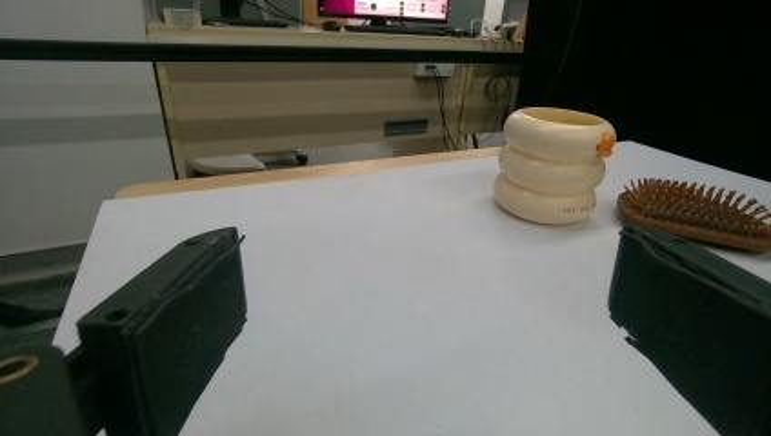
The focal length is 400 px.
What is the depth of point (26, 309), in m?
1.108
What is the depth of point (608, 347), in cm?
24.3
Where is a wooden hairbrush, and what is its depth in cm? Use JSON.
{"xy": [699, 213], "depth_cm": 35.9}
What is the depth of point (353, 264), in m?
0.312
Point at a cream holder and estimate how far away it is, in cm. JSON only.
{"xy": [560, 140], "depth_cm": 34.6}
